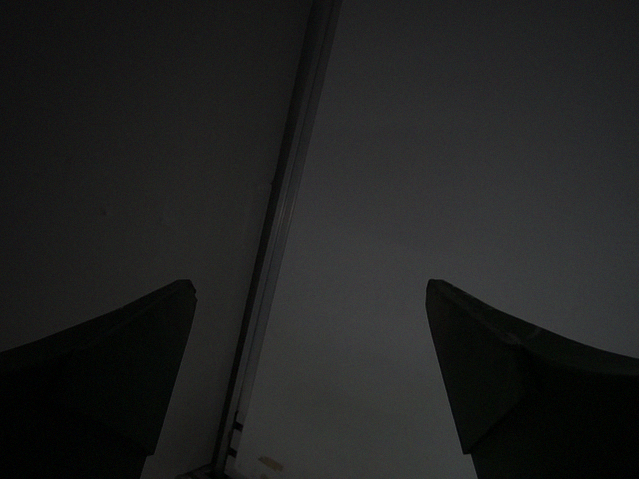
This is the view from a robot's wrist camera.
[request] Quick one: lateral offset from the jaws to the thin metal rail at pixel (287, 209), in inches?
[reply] The left/right gap between the gripper fingers and the thin metal rail at pixel (287, 209) measures 1.4 in left.
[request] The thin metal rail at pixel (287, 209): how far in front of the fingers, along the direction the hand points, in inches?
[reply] Depth-wise, along the approach, the thin metal rail at pixel (287, 209) lies in front of the fingers by 9.5 in.
